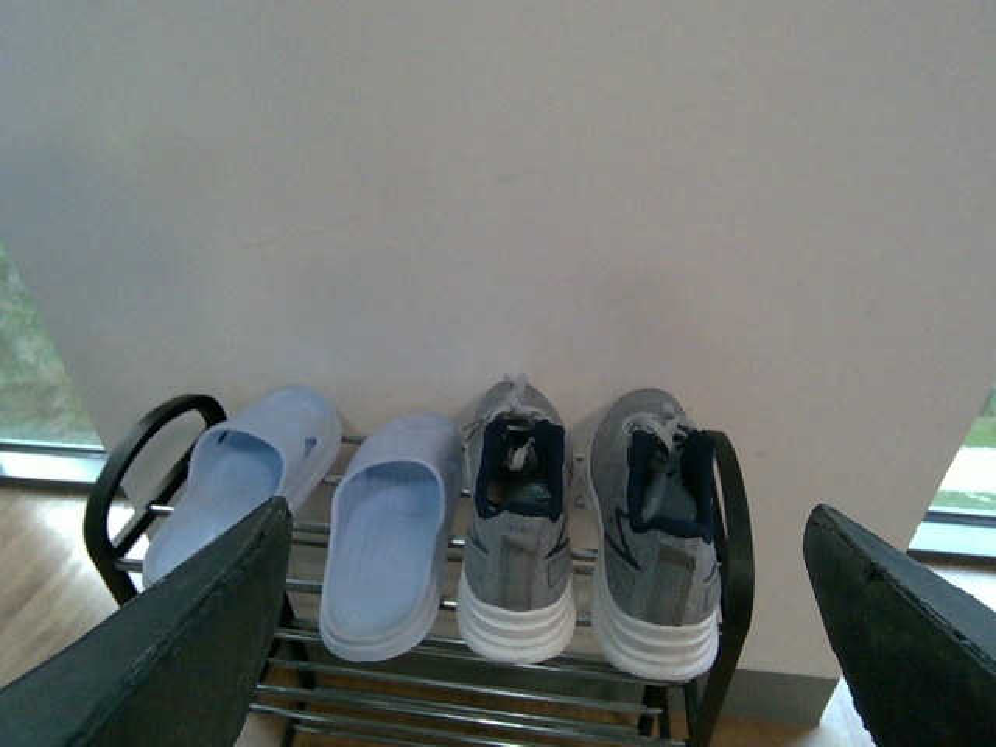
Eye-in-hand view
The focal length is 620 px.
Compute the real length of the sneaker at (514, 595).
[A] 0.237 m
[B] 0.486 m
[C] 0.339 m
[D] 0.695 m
[A]
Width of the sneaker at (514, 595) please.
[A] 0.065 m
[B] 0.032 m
[A]
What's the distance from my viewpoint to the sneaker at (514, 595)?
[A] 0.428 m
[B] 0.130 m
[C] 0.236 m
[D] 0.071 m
[A]
